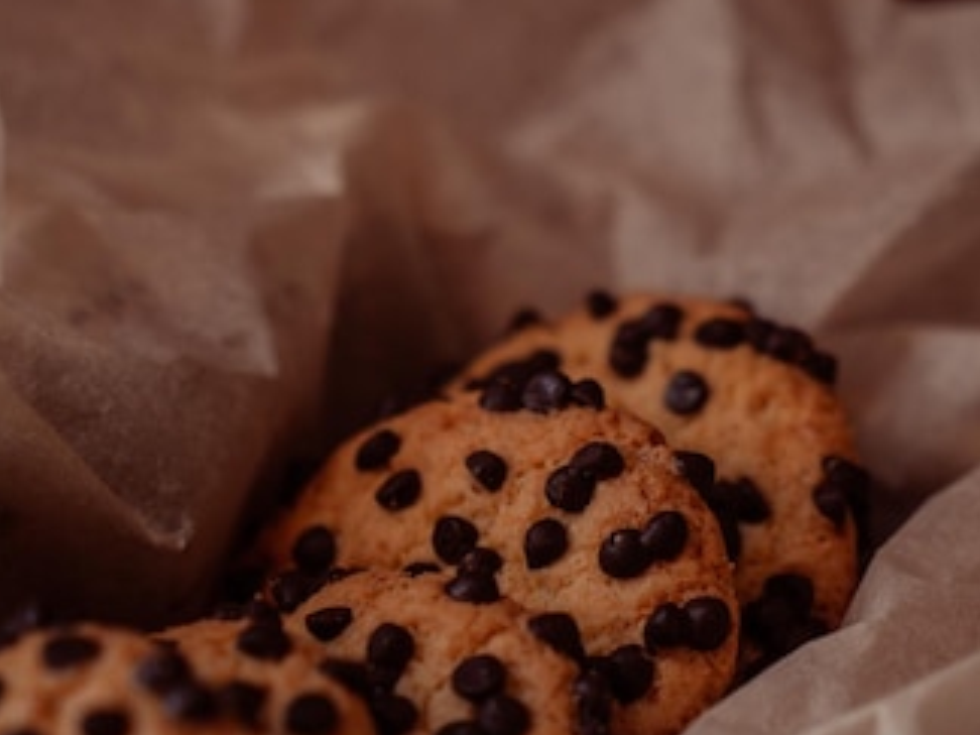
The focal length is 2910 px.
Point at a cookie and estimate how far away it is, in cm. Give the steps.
Position in the image: (539, 536)
Edge pixels: (340, 446), (733, 627)
Span in pixels = √((733 − 340)² + (627 − 446)²) = 433 px
True span ≈ 5.8 cm
Depth = focal length × true span ÷ span in pixels = 2910 × 5.8 ÷ 433 = 39.0 cm
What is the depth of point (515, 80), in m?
0.49
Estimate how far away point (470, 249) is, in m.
0.47
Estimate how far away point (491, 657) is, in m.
0.36
